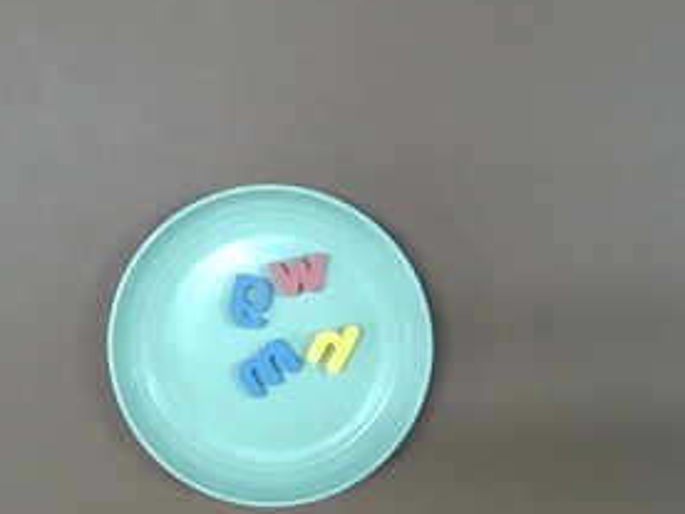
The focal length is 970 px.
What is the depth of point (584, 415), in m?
0.613
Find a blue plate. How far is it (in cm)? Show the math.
Position in the image: (269, 333)
Edge pixels: (110, 346), (433, 346)
Size in the image = 433 - 110 = 323 px
True size: about 19.9 cm
Depth = focal length * true size / size in the image = 970 * 19.9 / 323 = 59.8 cm
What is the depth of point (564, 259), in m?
0.606
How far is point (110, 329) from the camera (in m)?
0.593
